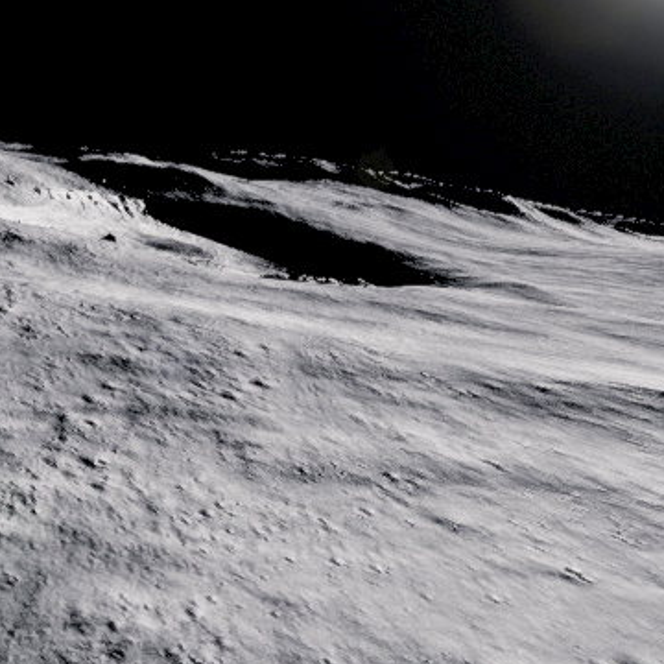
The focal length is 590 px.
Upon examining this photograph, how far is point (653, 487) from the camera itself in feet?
92.1

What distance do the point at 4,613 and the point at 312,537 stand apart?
28.2 ft

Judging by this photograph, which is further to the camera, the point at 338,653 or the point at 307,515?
the point at 307,515

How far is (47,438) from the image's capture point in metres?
23.6

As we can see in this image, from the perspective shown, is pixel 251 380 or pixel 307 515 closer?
pixel 307 515

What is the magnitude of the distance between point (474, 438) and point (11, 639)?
75.8 ft

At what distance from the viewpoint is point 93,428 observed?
25075mm

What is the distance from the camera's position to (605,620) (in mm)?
16605

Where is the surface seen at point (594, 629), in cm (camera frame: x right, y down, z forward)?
(628, 707, 1612)

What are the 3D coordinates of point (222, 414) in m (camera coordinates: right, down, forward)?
(-5.44, 3.82, 29.13)

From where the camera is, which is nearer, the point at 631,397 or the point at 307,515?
the point at 307,515

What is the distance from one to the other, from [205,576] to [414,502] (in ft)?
29.4

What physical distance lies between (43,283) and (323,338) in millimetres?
29616

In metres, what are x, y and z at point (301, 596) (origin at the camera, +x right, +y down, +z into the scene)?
(-0.86, 6.51, 15.93)

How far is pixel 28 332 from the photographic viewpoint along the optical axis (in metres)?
35.7

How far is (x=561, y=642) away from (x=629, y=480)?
15.3 metres

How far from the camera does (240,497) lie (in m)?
21.2

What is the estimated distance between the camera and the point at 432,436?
3076 cm

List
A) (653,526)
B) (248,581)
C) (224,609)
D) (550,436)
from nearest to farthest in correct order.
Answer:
(224,609)
(248,581)
(653,526)
(550,436)

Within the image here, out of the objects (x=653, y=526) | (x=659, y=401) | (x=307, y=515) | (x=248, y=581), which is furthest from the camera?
(x=659, y=401)

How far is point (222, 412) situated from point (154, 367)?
6.99 metres

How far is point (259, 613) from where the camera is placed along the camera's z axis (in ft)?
49.3

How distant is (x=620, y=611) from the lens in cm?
1713
